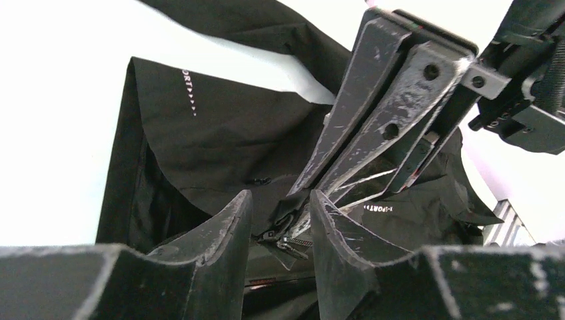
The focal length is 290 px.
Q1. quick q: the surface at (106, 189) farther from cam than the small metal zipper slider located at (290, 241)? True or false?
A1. true

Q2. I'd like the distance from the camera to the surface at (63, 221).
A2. 26.3 cm

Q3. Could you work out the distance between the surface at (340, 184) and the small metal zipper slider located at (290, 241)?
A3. 4.7 cm

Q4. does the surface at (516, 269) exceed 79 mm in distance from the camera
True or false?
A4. false

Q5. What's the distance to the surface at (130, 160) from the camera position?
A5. 31.5 cm

